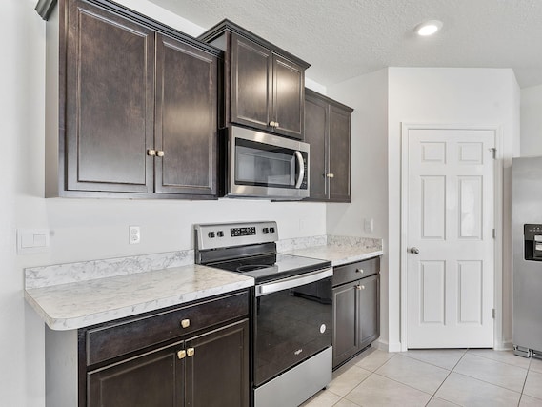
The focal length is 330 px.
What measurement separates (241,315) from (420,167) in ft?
7.16

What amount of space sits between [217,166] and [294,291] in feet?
3.08

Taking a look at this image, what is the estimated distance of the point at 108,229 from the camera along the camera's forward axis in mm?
1928

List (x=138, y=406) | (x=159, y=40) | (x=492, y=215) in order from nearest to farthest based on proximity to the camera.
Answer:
(x=138, y=406) → (x=159, y=40) → (x=492, y=215)

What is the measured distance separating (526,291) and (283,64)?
2804mm

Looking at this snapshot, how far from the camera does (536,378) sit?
7.94 feet

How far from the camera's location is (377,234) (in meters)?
3.10

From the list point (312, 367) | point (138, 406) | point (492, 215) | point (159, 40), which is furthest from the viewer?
point (492, 215)

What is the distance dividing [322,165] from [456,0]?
59.1 inches

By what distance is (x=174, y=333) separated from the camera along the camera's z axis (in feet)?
5.04

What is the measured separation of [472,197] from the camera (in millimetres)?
2976

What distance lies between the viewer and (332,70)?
3.12 m

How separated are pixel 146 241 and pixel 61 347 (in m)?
0.74

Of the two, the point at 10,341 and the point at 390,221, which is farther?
the point at 390,221

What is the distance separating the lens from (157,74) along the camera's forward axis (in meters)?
1.79

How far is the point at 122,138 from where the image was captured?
5.46ft

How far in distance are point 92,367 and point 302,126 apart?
1.96m

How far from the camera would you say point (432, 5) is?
2.07 metres

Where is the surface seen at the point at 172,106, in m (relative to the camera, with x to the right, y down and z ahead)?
(-0.55, -0.54, 1.86)

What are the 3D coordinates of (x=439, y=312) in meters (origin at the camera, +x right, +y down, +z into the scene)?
(1.57, 1.01, 2.99)

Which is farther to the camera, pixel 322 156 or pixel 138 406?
pixel 322 156

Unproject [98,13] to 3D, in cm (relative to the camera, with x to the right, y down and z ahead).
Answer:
(-82, -90, 159)
